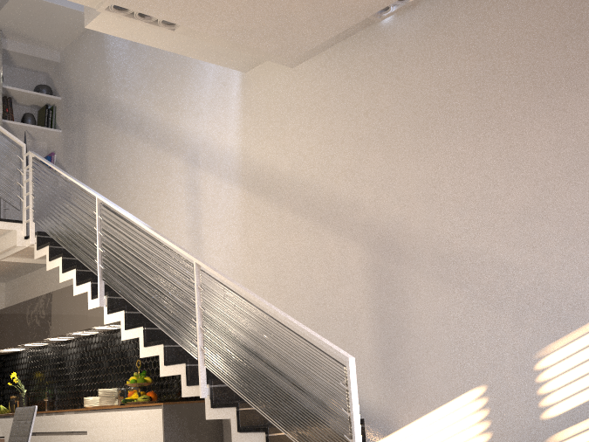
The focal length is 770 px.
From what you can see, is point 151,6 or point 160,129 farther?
point 160,129

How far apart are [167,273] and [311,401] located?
183 cm

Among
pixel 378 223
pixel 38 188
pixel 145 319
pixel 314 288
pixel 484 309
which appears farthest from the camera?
pixel 38 188

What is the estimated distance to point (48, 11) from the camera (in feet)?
29.7

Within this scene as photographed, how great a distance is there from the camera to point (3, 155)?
26.6ft

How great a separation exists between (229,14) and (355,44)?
1140mm

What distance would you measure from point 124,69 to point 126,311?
11.2 ft

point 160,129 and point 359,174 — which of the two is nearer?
point 359,174

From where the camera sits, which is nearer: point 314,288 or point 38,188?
point 314,288

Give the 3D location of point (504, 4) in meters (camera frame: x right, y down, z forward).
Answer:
(1.32, -1.36, 5.01)

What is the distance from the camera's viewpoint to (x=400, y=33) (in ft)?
18.5

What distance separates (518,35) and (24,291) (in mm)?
7605

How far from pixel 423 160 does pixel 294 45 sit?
4.37 feet

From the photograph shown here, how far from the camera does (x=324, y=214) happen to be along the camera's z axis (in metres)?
6.04

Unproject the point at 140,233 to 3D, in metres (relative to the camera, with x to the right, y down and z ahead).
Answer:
(-1.26, 0.10, 6.26)

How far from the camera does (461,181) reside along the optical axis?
16.8ft

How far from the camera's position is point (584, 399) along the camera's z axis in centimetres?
433

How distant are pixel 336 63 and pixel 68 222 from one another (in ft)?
9.84

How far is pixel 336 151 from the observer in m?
6.01

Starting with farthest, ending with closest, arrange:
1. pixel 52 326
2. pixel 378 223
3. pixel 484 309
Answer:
pixel 52 326 > pixel 378 223 > pixel 484 309

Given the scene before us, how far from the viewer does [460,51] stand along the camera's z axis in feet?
17.2

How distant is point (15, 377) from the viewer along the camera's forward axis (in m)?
9.80

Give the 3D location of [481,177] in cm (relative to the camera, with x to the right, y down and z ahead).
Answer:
(119, -27, 500)
